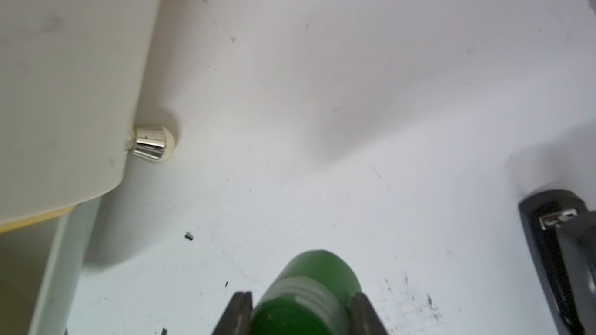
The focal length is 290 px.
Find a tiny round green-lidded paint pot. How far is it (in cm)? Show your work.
Pixel: (301, 313)
Edges: (252, 318), (349, 333)
Size in pixels = √((349 - 252)² + (333 - 318)²) = 98 px
Physical size ≈ 2.6 cm
Depth = focal length · physical size / size in pixels = 290 · 2.6 / 98 = 7.7 cm
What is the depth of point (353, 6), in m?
0.185
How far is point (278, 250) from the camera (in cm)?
19.5
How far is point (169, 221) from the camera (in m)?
0.212
